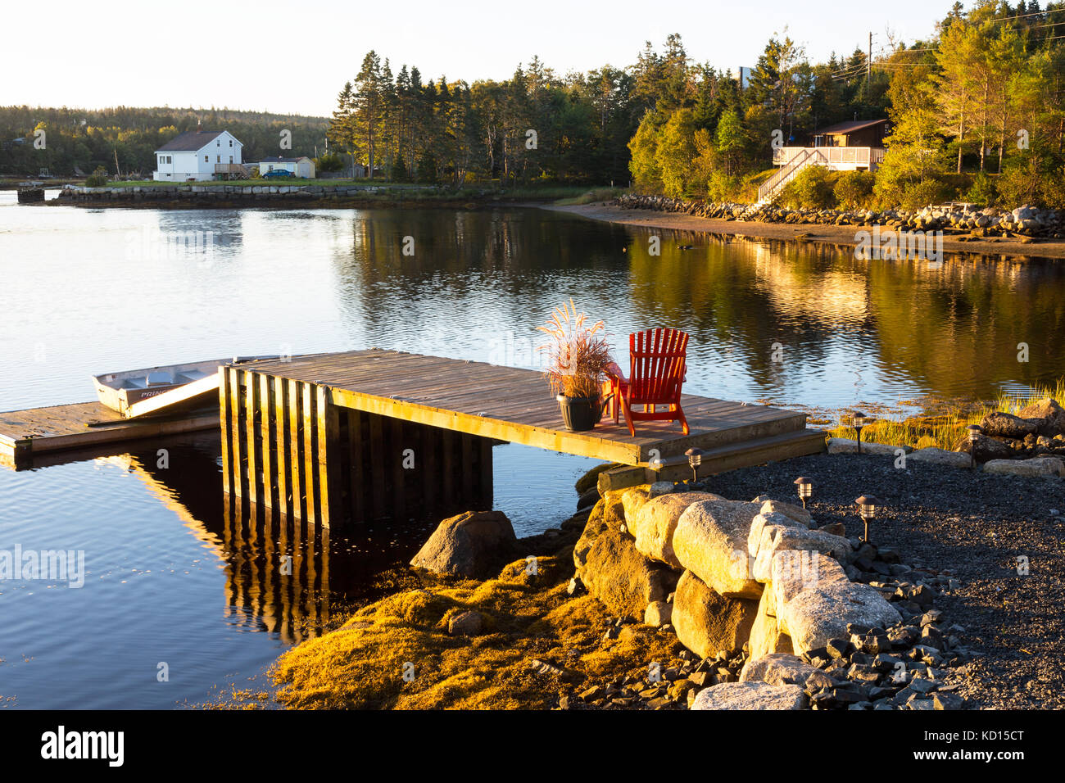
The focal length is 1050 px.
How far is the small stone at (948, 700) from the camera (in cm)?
748.2
